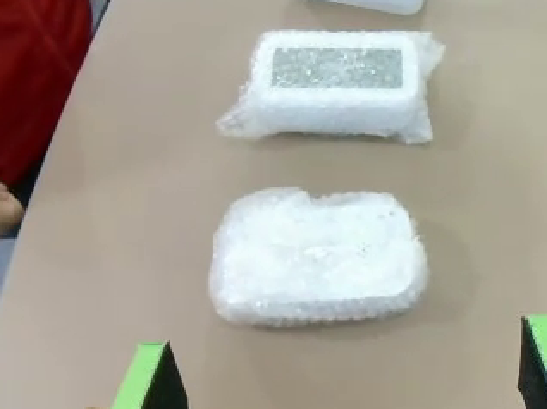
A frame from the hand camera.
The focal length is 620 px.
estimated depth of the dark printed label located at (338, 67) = 50.8 cm
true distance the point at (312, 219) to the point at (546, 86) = 26.8 cm
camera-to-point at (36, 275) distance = 53.3 cm
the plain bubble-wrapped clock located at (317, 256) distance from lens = 43.7 cm
